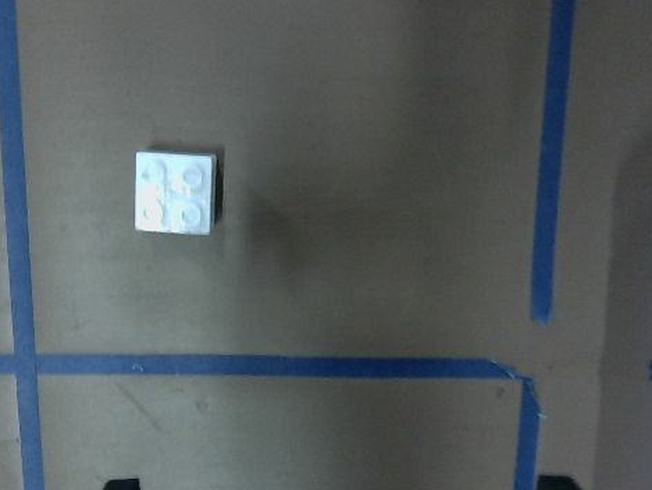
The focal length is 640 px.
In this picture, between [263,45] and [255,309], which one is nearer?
[263,45]

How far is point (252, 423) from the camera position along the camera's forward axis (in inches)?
12.19

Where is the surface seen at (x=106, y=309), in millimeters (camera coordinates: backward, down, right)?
(-295, 30, -102)

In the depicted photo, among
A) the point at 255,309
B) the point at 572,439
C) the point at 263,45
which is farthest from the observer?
the point at 572,439

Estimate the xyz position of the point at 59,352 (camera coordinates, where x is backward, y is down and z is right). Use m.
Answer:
(-0.297, 0.051, -0.126)

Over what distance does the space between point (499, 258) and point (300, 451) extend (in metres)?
0.133

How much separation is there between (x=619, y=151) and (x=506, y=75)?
6.2 cm

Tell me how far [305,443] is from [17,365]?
142mm

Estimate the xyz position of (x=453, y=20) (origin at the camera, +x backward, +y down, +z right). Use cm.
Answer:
(-28.0, -9.7, 5.5)

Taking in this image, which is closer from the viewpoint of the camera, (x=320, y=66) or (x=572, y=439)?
(x=320, y=66)

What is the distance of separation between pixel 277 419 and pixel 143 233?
0.110m

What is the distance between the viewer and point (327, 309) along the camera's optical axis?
0.301 m

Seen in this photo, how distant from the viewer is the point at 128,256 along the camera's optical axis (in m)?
0.291

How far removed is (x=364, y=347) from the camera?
30.6cm

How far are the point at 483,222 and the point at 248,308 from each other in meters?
0.115

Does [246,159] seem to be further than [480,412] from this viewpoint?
No

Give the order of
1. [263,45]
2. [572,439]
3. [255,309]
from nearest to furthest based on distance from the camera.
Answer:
1. [263,45]
2. [255,309]
3. [572,439]

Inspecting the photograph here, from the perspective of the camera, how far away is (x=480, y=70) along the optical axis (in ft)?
0.934

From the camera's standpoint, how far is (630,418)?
1.044 ft

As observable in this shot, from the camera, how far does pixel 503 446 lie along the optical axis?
0.319 m

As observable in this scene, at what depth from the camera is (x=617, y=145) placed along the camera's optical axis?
0.294 m

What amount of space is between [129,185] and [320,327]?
0.358ft

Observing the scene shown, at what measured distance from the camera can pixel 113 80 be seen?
0.276m
